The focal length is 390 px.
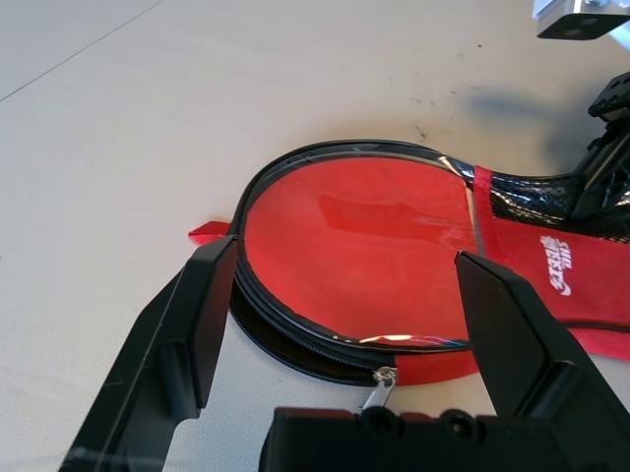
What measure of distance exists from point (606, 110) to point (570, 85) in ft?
0.491

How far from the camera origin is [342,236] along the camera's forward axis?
0.238m

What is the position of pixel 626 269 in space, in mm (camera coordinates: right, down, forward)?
(178, 17, 220)

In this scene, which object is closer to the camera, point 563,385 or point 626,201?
point 563,385

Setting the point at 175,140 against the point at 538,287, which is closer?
the point at 538,287

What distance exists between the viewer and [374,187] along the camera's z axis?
26.1 cm

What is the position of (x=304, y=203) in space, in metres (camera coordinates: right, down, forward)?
(-0.007, -0.023, 0.249)

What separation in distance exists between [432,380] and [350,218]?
10.5 centimetres

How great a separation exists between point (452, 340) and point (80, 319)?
0.675 ft

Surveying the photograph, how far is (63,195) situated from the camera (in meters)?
0.278

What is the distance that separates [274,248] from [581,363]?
17.0cm

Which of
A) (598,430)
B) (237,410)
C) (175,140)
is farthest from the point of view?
(175,140)

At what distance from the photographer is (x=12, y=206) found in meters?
0.270

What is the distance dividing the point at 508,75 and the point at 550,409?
39.4cm

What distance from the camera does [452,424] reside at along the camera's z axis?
0.201 ft

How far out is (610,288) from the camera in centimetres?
21.4

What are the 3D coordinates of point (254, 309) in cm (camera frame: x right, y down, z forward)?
(-3.3, 3.8, 20.9)

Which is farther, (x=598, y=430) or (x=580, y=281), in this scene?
(x=580, y=281)

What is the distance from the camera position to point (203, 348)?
0.088 metres

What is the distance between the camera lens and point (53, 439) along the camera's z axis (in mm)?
184

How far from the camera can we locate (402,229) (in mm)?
243

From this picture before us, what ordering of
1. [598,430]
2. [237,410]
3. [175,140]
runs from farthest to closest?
1. [175,140]
2. [237,410]
3. [598,430]

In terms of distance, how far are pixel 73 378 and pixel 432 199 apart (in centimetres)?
23.4
